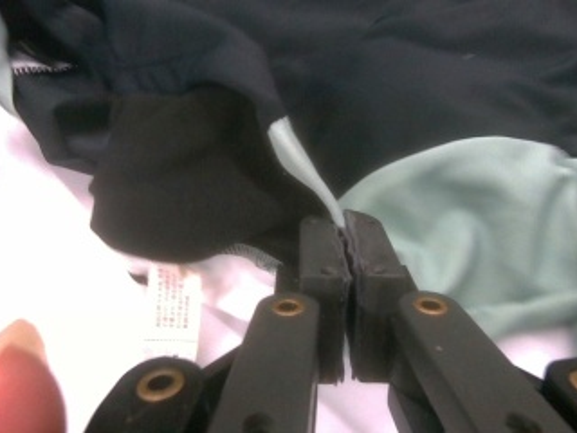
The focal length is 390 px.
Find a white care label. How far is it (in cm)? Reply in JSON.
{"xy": [166, 307], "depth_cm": 15.9}
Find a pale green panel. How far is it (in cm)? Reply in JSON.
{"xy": [505, 211], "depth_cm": 16.3}
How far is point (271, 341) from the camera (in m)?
0.062
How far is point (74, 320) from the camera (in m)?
0.191
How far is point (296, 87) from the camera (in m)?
0.197
